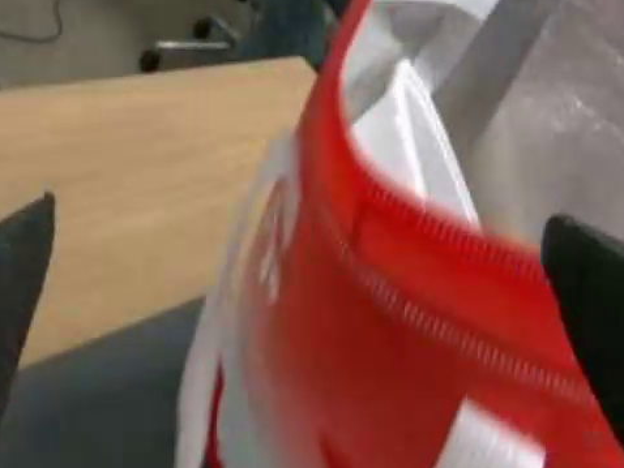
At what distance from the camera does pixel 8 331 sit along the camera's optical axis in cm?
10.3

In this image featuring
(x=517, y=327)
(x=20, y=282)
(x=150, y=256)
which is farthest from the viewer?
(x=150, y=256)

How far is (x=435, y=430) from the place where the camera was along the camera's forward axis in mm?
181

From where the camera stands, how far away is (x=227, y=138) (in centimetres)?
67.9

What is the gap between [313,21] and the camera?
1.790 meters

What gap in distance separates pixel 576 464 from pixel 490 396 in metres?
0.026

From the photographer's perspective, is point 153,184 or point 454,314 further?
point 153,184

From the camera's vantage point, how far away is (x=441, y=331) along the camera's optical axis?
6.75 inches

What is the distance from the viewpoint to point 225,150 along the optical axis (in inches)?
26.13

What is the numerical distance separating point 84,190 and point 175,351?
15.6 cm

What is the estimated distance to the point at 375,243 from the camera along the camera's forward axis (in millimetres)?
177

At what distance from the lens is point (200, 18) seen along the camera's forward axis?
2.543m

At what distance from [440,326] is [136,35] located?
230.6 centimetres

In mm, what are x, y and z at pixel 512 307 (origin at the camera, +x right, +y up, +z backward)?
(50, -14, -164)

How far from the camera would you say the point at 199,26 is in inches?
96.31

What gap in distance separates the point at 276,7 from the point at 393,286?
1.684 meters

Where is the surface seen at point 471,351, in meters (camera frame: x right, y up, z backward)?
(0.041, -0.023, -0.170)

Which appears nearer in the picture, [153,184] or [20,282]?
[20,282]

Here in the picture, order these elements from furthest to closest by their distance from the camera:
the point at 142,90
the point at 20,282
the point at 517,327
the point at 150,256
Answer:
1. the point at 142,90
2. the point at 150,256
3. the point at 517,327
4. the point at 20,282

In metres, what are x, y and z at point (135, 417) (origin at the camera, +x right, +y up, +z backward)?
(-0.120, -0.094, -0.423)

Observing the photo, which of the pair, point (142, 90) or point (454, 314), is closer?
point (454, 314)

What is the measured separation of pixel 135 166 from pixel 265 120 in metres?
0.187

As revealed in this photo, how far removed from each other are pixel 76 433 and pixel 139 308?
10.5cm
